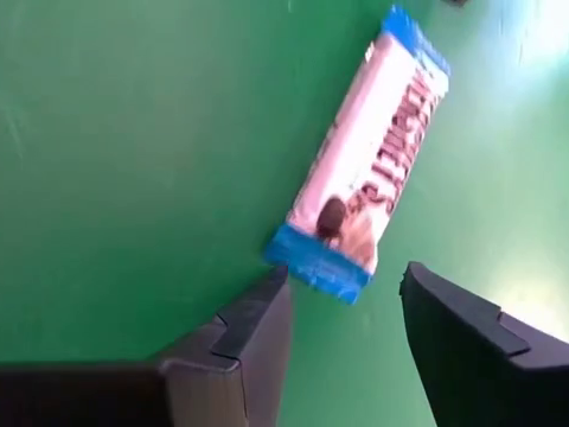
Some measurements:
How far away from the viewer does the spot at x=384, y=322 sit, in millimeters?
122mm or so.
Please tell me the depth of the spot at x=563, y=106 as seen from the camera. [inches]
About 7in from the camera.
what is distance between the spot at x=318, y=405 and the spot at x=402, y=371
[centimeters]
Estimated: 3cm.
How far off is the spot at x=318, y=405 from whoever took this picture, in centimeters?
Its depth is about 11cm.
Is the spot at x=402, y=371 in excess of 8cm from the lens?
yes
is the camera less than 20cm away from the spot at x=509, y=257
yes
